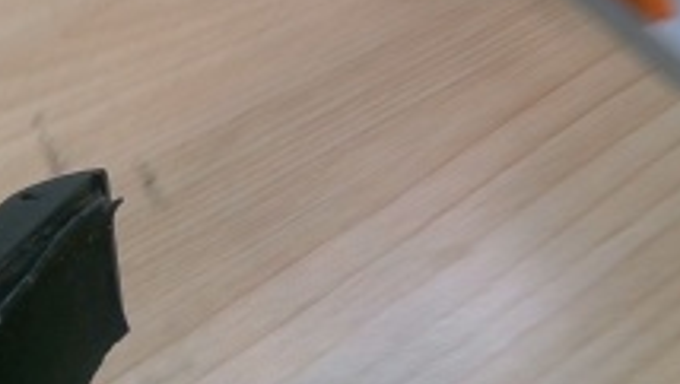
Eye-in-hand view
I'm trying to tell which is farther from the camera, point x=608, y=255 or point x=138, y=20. point x=138, y=20
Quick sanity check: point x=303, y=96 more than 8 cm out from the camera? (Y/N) Y
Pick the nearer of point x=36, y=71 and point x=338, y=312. point x=338, y=312
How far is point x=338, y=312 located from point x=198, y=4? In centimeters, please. 10.6
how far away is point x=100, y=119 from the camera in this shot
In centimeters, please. 19.2
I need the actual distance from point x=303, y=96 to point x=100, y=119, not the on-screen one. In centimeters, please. 5.7
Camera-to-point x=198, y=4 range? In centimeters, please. 20.7
